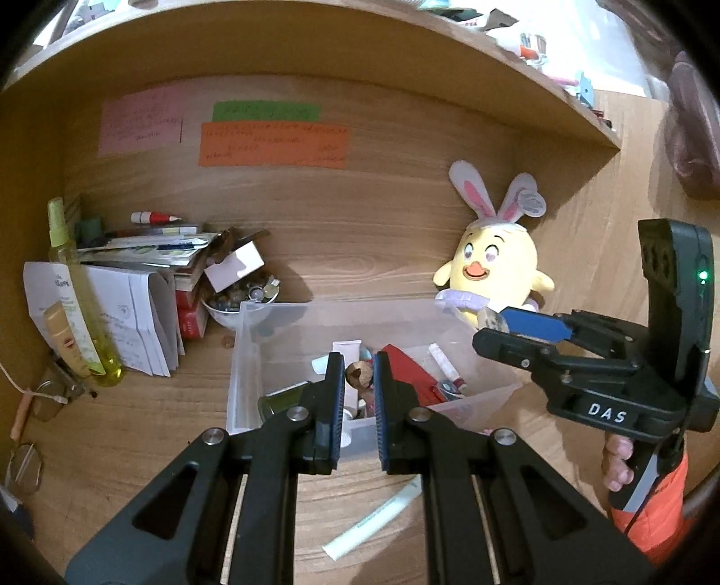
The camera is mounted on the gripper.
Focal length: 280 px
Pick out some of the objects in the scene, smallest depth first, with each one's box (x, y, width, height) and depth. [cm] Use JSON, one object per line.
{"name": "folded white paper", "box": [23, 262, 156, 114], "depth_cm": 20.8}
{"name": "red white marker", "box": [130, 212, 51, 13], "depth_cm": 29.2}
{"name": "red pouch", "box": [381, 344, 65, 62], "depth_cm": 30.1}
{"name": "orange sticky note", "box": [199, 121, 151, 48], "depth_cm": 30.3}
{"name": "white bowl", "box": [201, 290, 78, 40], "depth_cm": 31.1}
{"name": "white small box", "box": [204, 242, 60, 50], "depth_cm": 31.4}
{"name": "clear plastic bin", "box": [227, 299, 294, 157], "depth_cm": 31.5}
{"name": "red white marker", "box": [428, 343, 39, 51], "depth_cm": 32.0}
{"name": "yellow plush toy", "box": [433, 161, 121, 165], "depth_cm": 36.7}

